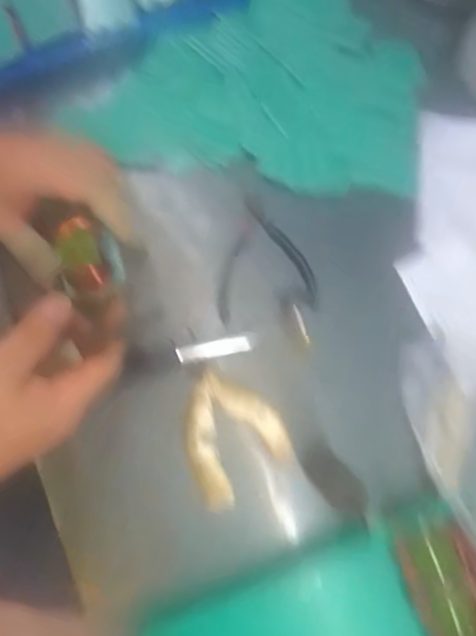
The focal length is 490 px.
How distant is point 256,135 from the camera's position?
1.445 ft

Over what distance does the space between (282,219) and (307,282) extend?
62 millimetres

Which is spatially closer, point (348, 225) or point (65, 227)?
point (65, 227)

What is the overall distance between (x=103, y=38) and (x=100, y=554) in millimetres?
440

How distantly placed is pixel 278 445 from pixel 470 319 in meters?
0.198

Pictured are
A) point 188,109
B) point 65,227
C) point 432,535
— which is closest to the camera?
point 65,227

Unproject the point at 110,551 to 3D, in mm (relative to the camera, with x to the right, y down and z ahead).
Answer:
(-105, 189, 417)

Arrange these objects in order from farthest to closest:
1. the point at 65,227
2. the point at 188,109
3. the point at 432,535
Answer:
1. the point at 188,109
2. the point at 432,535
3. the point at 65,227

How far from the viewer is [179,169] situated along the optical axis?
0.447m

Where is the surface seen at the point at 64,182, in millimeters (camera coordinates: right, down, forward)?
(-131, -101, 358)

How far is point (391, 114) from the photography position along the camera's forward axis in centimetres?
46.3

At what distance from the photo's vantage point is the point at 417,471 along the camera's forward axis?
0.419 meters

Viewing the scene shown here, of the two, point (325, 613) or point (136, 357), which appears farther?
point (325, 613)

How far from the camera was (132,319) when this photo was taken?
1.429 ft

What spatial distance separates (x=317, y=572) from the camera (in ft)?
1.615

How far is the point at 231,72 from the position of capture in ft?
1.429

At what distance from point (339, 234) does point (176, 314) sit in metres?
0.164

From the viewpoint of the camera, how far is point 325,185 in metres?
0.450

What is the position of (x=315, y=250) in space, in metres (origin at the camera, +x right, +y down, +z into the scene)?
(0.069, -0.061, 0.444)

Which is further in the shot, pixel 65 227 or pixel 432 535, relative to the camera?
pixel 432 535

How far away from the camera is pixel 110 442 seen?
0.423 meters

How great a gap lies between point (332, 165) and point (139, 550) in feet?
1.221

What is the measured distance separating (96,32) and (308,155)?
0.220 metres
